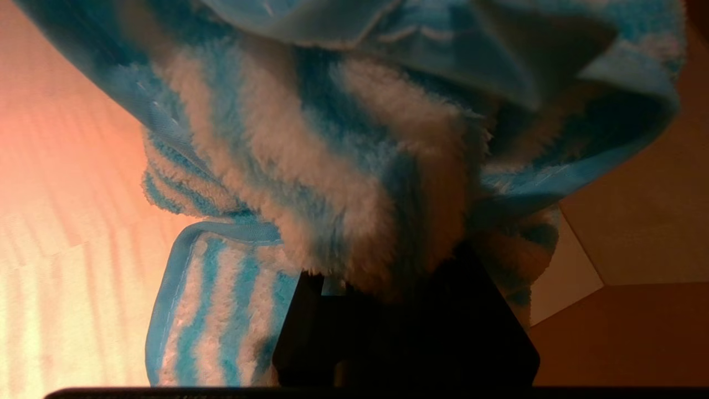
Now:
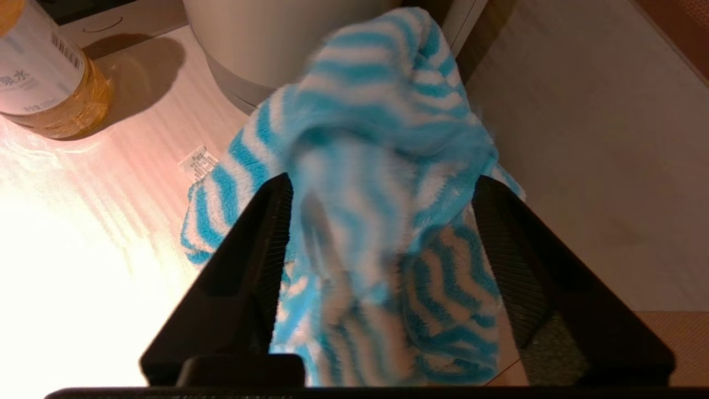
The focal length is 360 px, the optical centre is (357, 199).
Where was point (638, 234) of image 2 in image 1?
[681, 218]
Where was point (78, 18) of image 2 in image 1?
out of view
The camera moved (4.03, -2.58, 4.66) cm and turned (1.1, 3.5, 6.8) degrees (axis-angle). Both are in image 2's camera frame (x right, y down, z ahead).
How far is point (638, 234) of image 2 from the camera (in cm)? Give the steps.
In image 1: (681, 218)
Lens distortion: small
With the camera's turn undone = (681, 218) rotated by (-1.1, -3.5, -6.8) degrees = (644, 188)
Parallax in y = 188 - 234 = -46 px
Pixels from centre = 188 - 199 = -11 px
Depth = (focal length * move down - pixels from centre * move ahead) / parallax = (360 * (-2.58) - (-11) * 4.66) / (-46) = (-928.8 - (-51.26)) / (-46) = -877.54 / (-46) = 19.1 cm
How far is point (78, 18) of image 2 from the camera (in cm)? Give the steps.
In image 1: out of view, so can't triangulate
Depth by eye: about 30.6 cm
